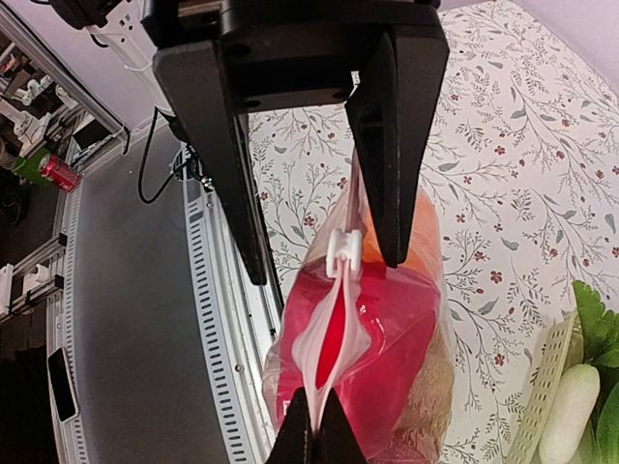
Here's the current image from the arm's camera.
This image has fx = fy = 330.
Operator: Measure the gap from the fingertips to the white radish. In inches, please.
Robot: 13.0 inches
Operator: Measure the gap from the fingertips to the leafy green vegetable at [592, 314]. In inches, please.
Robot: 12.6 inches
